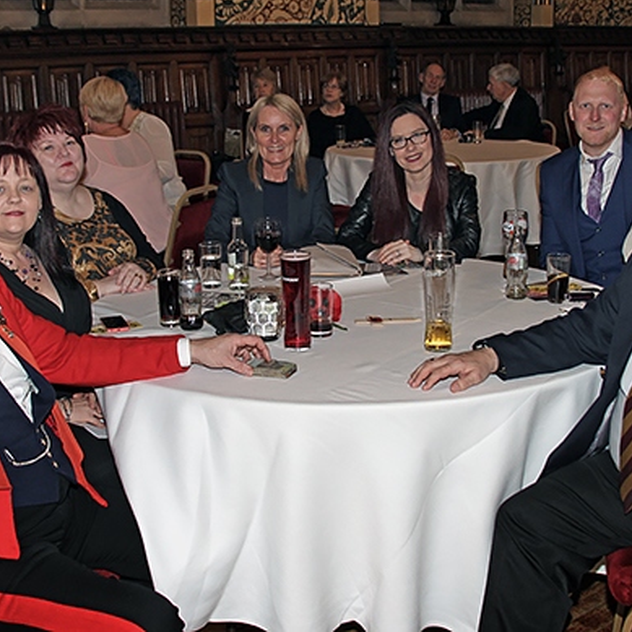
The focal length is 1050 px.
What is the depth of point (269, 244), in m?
3.424
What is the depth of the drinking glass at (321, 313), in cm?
272.3
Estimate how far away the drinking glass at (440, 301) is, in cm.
260.9
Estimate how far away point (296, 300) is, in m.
2.594
